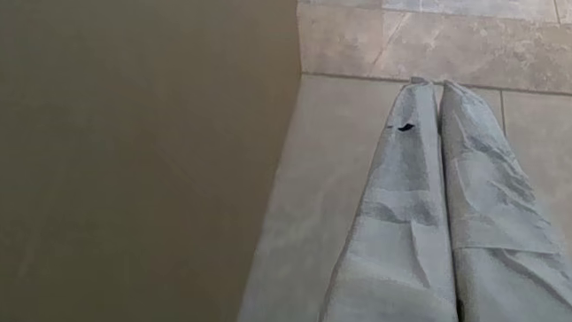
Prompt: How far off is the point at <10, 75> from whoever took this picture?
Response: Roughly 33.4 centimetres

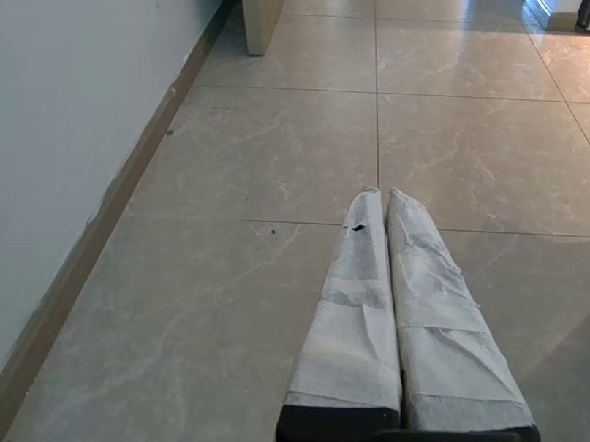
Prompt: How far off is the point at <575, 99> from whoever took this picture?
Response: Roughly 145.1 centimetres

